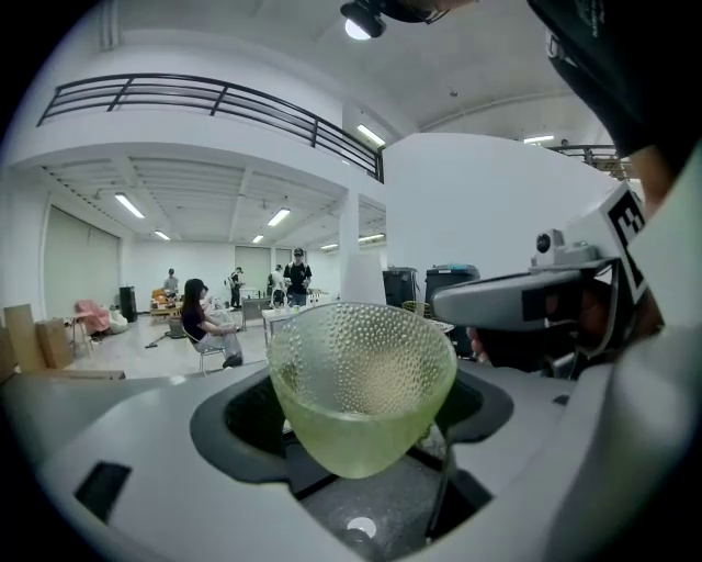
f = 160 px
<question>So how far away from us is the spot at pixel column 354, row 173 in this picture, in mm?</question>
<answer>Around 2473 mm</answer>
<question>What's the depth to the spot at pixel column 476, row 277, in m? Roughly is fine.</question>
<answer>Around 1.49 m</answer>
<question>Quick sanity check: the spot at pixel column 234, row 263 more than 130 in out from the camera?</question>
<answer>Yes</answer>
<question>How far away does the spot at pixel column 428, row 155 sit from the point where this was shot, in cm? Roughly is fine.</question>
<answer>Around 239 cm</answer>
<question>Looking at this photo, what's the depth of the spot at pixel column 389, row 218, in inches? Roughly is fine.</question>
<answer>Around 121 in</answer>
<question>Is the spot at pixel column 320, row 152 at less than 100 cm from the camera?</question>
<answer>No</answer>
